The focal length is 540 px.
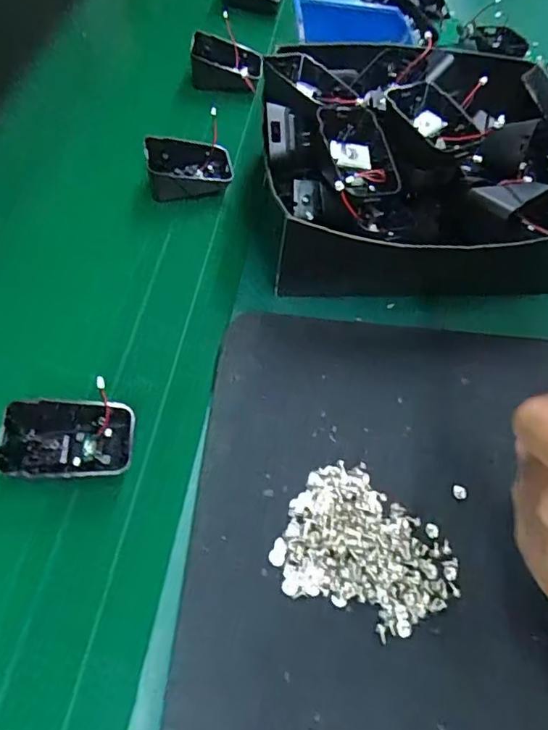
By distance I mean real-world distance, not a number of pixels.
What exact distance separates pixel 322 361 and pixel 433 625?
0.17 metres

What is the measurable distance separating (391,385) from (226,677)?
0.19 metres

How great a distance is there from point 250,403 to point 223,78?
13.09 inches

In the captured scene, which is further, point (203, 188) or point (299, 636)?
point (203, 188)

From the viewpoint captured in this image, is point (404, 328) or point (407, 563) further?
point (404, 328)

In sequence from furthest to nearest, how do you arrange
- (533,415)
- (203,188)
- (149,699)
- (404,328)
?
(203,188), (404,328), (149,699), (533,415)

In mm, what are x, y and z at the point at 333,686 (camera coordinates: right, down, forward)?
(32, 160, 288)

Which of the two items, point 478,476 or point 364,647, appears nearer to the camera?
point 364,647

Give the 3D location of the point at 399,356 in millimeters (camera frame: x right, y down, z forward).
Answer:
(89, -6, 373)

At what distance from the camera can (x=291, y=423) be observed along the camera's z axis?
34.8cm

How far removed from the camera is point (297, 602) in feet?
0.99

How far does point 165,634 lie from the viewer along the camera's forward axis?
299mm

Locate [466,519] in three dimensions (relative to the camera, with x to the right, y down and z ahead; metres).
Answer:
(0.115, 0.091, 0.322)

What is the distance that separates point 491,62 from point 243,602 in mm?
439

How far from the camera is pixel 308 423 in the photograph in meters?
0.35

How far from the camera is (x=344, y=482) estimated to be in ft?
1.08

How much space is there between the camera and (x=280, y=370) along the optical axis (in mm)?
364

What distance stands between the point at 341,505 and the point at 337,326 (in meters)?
0.13

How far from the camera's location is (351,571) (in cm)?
30.5

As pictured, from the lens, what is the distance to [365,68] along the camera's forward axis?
394mm

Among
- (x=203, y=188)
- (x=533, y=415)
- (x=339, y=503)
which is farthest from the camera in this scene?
(x=203, y=188)

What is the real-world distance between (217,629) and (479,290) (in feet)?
0.95

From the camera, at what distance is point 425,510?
12.80 inches
